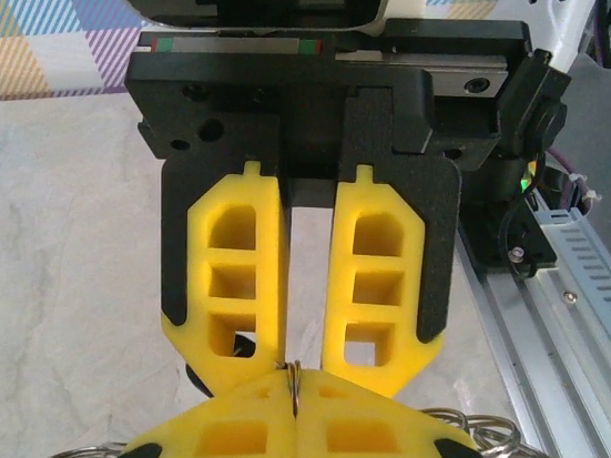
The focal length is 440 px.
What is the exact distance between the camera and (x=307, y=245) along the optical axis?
0.406 metres

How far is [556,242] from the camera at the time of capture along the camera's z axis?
0.398 metres

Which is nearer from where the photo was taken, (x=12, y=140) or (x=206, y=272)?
(x=206, y=272)

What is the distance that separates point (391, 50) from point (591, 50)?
0.685 meters

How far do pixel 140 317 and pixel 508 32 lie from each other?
1.108 ft

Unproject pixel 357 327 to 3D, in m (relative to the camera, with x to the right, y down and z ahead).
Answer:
(0.011, 0.022, 0.096)

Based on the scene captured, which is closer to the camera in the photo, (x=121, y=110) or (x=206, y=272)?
(x=206, y=272)

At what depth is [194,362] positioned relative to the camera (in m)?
0.094

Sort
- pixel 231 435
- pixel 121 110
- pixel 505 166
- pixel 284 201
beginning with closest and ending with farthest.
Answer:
pixel 231 435 → pixel 284 201 → pixel 505 166 → pixel 121 110

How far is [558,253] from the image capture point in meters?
0.388

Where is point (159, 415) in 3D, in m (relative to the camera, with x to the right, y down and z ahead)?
(-0.103, 0.131, 0.301)

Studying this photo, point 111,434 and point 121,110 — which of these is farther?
point 121,110

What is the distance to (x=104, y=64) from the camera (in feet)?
2.143

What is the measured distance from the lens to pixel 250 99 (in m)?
0.101

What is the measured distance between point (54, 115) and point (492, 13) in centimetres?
55.9

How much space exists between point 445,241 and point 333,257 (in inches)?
0.94

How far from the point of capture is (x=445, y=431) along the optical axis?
65 millimetres

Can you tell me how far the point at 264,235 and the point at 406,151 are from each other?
0.035 meters

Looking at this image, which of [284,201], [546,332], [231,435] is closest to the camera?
[231,435]

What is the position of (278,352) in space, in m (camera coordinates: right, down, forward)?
(-0.006, 0.027, 0.094)

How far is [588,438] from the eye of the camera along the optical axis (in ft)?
0.927

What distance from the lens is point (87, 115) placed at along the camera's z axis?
592 mm

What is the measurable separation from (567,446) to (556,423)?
0.015 metres
